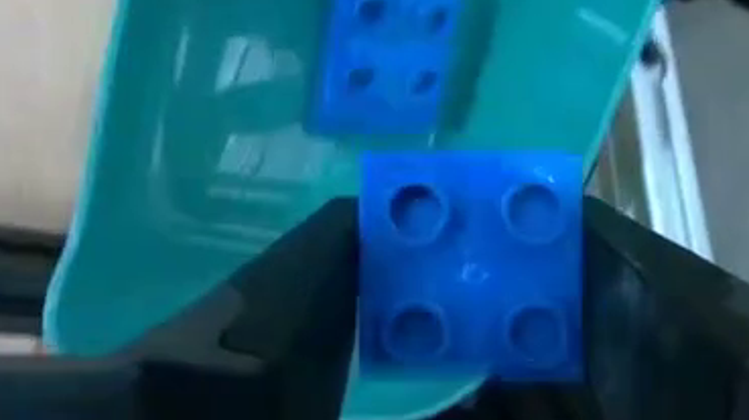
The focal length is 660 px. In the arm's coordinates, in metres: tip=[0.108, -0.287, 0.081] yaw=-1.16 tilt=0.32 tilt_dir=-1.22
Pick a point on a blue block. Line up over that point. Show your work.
Blue block: pixel (471, 268)
Where the gripper would land: (469, 230)
Error right in the image ~ -0.007 m
Error up in the image ~ 0.005 m (measured in the arm's xy plane; from this camera angle, the point appears below the landing spot)
Image right, in the arm's axes = (cos(yaw), sin(yaw)) = (cos(-1.16), sin(-1.16)) = (0.399, -0.917)
Image up, in the arm's axes = (-sin(yaw), cos(yaw)) = (0.917, 0.399)
Move = error right * image right + error up * image up = -0.007 * (0.399, -0.917) + 0.005 * (0.917, 0.399) = (0.002, 0.008) m
Target = tip + move = (0.108, -0.287) + (0.002, 0.008) = (0.110, -0.279) m
Length of the move = sqrt(0.002**2 + 0.008**2) = 0.008 m
Already lined up (within 0.02 m)? 0.008 < 0.02, so yes
